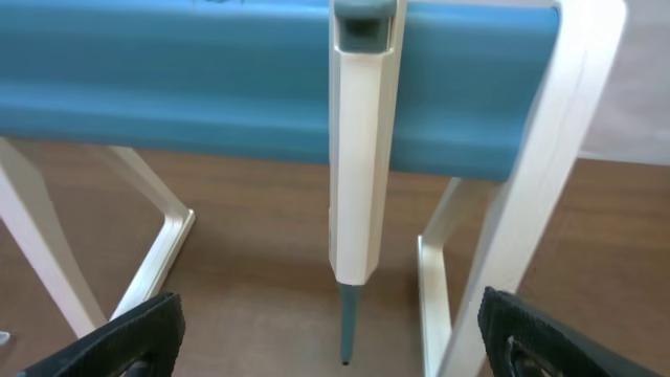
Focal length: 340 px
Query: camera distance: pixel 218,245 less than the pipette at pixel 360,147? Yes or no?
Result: no
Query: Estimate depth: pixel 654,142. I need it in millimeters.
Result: Pixel 654,142 sits about 460 mm away.
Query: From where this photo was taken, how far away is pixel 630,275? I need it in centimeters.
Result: 36.6 cm from the camera.
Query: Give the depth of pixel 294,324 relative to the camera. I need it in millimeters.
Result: Its depth is about 331 mm.
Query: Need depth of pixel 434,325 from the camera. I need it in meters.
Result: 0.314 m, roughly.
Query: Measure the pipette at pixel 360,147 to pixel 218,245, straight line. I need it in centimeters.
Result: Looks like 30.6 cm.
